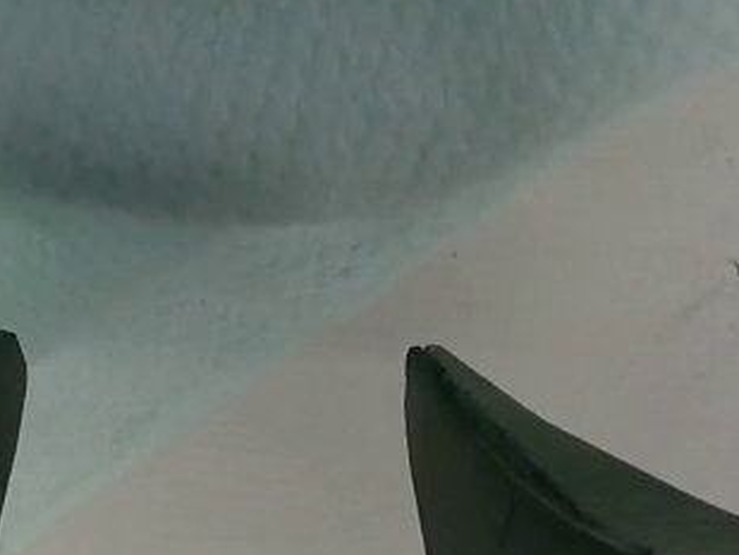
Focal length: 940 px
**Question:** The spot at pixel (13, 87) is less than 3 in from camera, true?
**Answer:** Nope

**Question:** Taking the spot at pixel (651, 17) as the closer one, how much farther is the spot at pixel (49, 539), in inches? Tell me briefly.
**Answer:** 4.6 in behind.

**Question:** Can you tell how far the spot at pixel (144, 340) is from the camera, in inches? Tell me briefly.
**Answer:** It's 7.6 in away.

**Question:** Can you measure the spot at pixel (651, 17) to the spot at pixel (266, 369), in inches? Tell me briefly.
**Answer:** Estimated: 4.3 in.

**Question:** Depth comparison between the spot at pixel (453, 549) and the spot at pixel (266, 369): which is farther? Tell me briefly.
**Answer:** The spot at pixel (266, 369), by depth.

